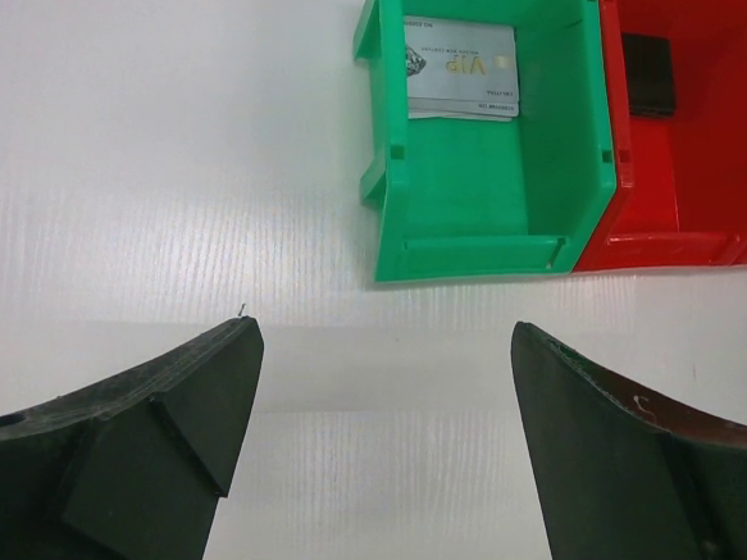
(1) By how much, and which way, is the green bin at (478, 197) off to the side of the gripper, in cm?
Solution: Right 5.5 centimeters.
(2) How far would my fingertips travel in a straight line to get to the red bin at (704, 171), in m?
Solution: Around 0.293 meters.
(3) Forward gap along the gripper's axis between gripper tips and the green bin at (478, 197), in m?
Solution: Around 0.153 meters.
